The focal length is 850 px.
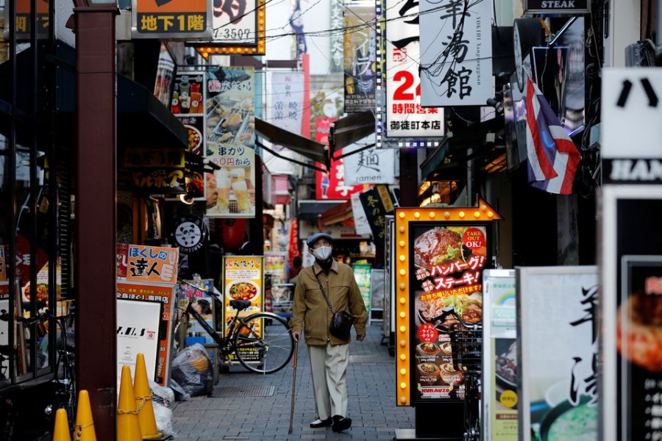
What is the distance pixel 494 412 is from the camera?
5684mm

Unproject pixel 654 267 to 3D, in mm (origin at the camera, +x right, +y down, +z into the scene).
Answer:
(1262, 182, 3336)

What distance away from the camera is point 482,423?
6.02 meters

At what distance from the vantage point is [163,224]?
1872 centimetres

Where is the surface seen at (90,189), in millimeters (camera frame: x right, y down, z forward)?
(-2006, -261, 7137)

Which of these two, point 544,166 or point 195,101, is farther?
point 195,101

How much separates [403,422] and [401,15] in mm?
8596

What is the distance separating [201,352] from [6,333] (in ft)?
14.2

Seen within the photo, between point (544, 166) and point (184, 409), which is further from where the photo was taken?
point (184, 409)

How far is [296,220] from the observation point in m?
51.4

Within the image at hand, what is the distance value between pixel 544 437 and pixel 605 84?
184 cm

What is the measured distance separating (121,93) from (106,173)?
10.2 ft

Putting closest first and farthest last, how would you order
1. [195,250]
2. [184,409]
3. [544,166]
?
[544,166]
[184,409]
[195,250]

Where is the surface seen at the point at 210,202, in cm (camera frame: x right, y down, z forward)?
(-266, -40, 1888)

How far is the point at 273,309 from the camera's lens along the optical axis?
27188mm

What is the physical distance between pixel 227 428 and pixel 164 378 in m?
1.25

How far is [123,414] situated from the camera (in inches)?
298

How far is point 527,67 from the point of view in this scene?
10.6 meters

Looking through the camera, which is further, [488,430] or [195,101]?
[195,101]

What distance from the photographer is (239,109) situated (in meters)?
18.2

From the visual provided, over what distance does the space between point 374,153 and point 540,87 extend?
17.4 metres

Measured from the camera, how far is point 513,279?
5832 mm

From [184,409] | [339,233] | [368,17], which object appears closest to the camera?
[184,409]
